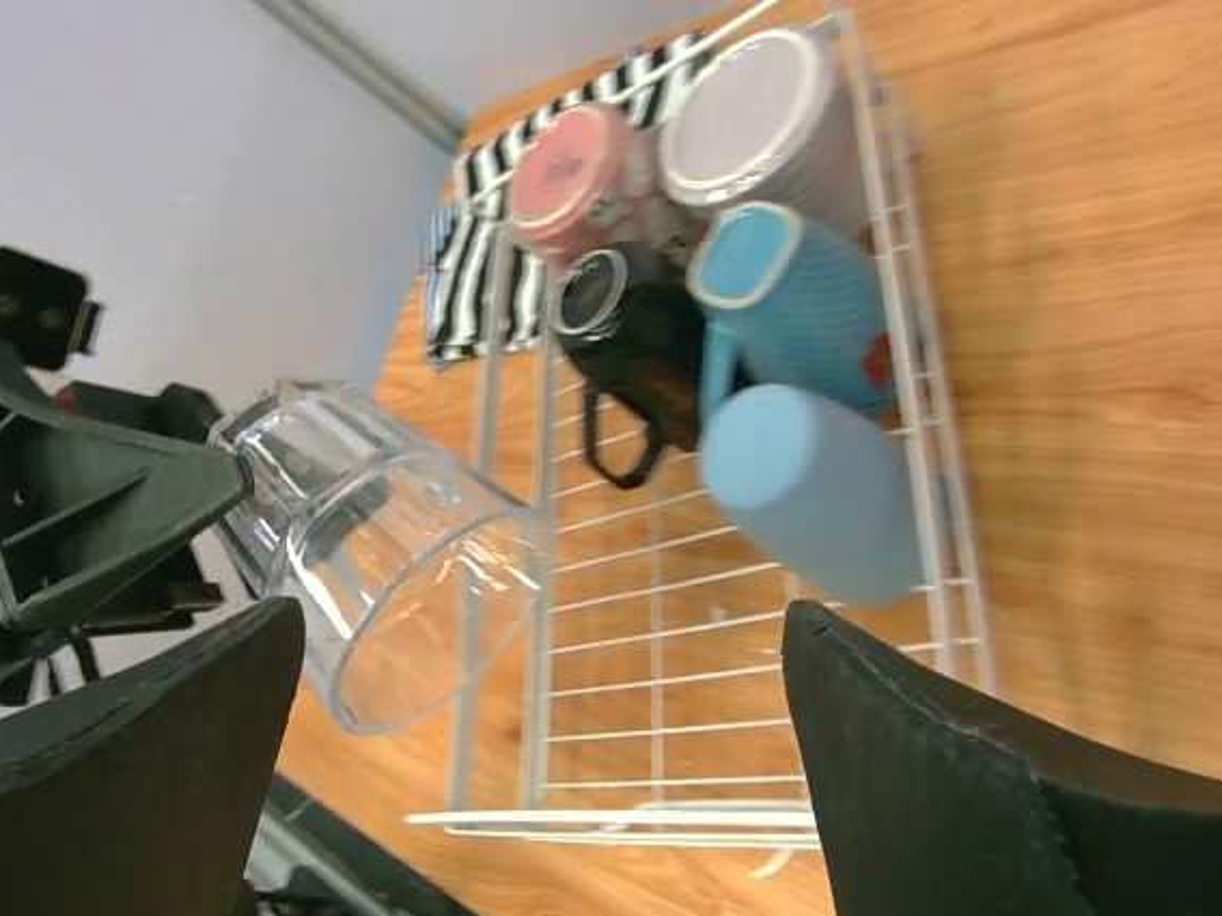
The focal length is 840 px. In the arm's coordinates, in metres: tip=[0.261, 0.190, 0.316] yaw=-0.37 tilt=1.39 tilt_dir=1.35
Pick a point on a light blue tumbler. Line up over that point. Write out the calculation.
Light blue tumbler: pixel (804, 473)
Where the gripper would land: (1020, 804)
Offset right in the image: about -0.013 m
Offset up in the image: about 0.102 m
Image right, in the arm's axes = (cos(yaw), sin(yaw)) = (cos(-0.37), sin(-0.37)) = (0.932, -0.362)
Image up, in the arm's axes = (-sin(yaw), cos(yaw)) = (0.362, 0.932)
Move = offset right * image right + offset up * image up = -0.013 * (0.932, -0.362) + 0.102 * (0.362, 0.932) = (0.025, 0.100) m
Goal = tip + move = (0.261, 0.190) + (0.025, 0.100) = (0.286, 0.290) m
Length of the move = sqrt(0.025^2 + 0.100^2) = 0.103 m
Already lined up (within 0.02 m)? 0.103 >= 0.02, so no
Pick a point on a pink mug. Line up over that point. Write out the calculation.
Pink mug: pixel (585, 188)
Where the gripper would land: (1020, 804)
Offset right in the image: about -0.103 m
Offset up in the image: about 0.300 m
Image right, in the arm's axes = (cos(yaw), sin(yaw)) = (cos(-0.37), sin(-0.37)) = (0.932, -0.362)
Image up, in the arm's axes = (-sin(yaw), cos(yaw)) = (0.362, 0.932)
Move = offset right * image right + offset up * image up = -0.103 * (0.932, -0.362) + 0.300 * (0.362, 0.932) = (0.013, 0.317) m
Goal = tip + move = (0.261, 0.190) + (0.013, 0.317) = (0.274, 0.507) m
Length of the move = sqrt(0.013^2 + 0.317^2) = 0.317 m
Already lined up (within 0.02 m)? 0.317 >= 0.02, so no
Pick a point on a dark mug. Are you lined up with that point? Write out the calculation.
Dark mug: pixel (628, 322)
Where the gripper would land: (1020, 804)
Offset right in the image: about -0.089 m
Offset up in the image: about 0.212 m
Image right, in the arm's axes = (cos(yaw), sin(yaw)) = (cos(-0.37), sin(-0.37)) = (0.932, -0.362)
Image up, in the arm's axes = (-sin(yaw), cos(yaw)) = (0.362, 0.932)
Move = offset right * image right + offset up * image up = -0.089 * (0.932, -0.362) + 0.212 * (0.362, 0.932) = (-0.006, 0.230) m
Goal = tip + move = (0.261, 0.190) + (-0.006, 0.230) = (0.255, 0.420) m
Length of the move = sqrt((-0.006)^2 + 0.230^2) = 0.230 m
Lined up (within 0.02 m)? 0.230 >= 0.02, so no
